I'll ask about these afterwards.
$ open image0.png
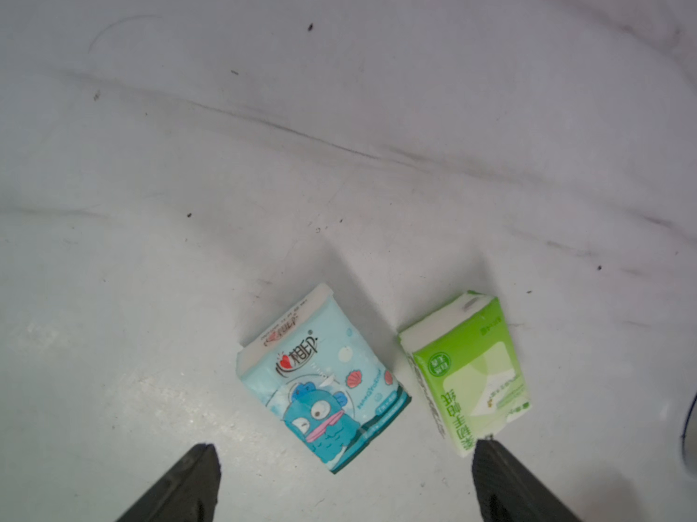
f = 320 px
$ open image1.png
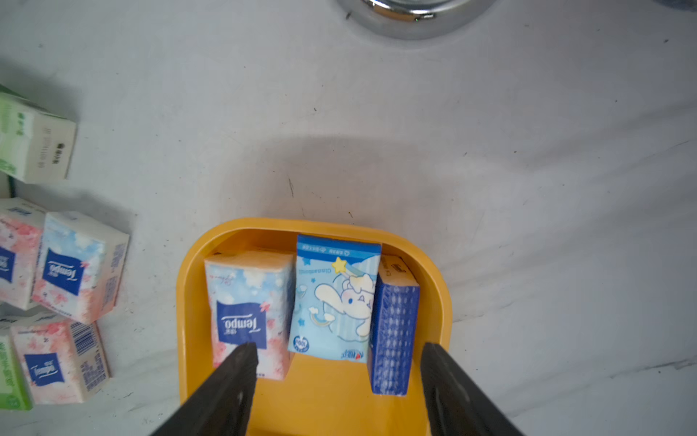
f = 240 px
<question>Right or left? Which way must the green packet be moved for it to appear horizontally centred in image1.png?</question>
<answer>Right.</answer>
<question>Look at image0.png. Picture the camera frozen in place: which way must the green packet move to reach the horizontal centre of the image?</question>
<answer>Left.</answer>
